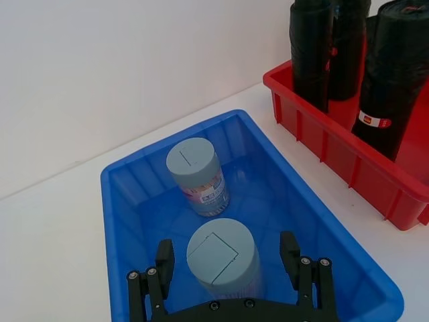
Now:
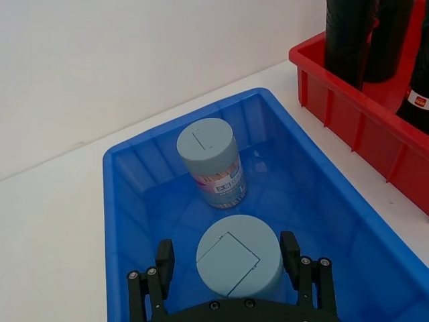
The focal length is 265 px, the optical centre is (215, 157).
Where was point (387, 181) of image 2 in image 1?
[349, 186]
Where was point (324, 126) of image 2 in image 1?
[297, 140]
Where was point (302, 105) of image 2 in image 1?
[278, 122]
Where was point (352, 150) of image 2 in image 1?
[320, 161]
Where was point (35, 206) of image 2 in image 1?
[35, 223]
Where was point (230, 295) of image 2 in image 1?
[214, 283]
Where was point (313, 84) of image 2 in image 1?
[285, 104]
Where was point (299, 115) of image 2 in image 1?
[273, 133]
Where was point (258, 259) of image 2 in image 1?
[237, 253]
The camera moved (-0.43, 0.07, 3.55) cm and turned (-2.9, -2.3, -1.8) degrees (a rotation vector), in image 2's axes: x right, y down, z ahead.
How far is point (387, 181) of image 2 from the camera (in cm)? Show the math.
In image 1: (349, 186)
Lens distortion: small
Corrected for the turn = (349, 186) rotated by (2.9, 2.3, 1.8) degrees = (361, 177)
Disparity in x = 361 - 387 = -26 px
Pixels from centre = 361 - 215 = 146 px
Depth = (focal length * move right - pixels from centre * move ahead) / disparity = (265 * (-0.43) - 146 * 3.55) / (-26) = (-113.95 - 518.3) / (-26) = -632.25 / (-26) = 24.3 cm
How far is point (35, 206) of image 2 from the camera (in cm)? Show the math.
In image 1: (35, 223)
Lens distortion: small
Corrected for the turn = (35, 223) rotated by (2.9, 2.3, 1.8) degrees = (50, 202)
Disparity in x = 50 - 35 = 15 px
Pixels from centre = 50 - 215 = -165 px
Depth = (focal length * move right - pixels from centre * move ahead) / disparity = (265 * (-0.43) - (-165) * 3.55) / 15 = (-113.95 - (-585.75)) / 15 = 471.8 / 15 = 31.5 cm
